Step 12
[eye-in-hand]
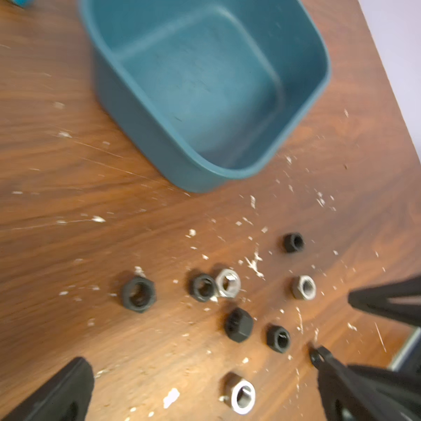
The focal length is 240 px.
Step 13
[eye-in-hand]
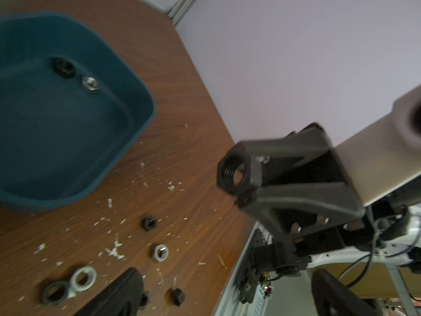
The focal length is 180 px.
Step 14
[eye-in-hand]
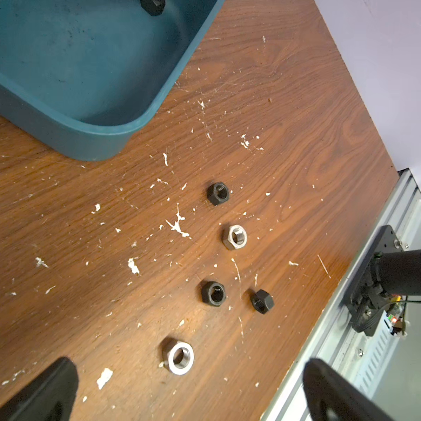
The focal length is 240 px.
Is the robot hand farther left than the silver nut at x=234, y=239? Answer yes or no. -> yes
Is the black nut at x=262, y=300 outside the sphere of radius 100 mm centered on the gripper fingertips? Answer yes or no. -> yes
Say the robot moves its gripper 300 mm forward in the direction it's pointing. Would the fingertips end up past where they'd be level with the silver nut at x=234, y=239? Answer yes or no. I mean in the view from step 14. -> yes
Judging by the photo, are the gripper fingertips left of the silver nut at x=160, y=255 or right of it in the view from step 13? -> right
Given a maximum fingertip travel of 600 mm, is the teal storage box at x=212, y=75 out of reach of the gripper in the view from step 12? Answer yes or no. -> no
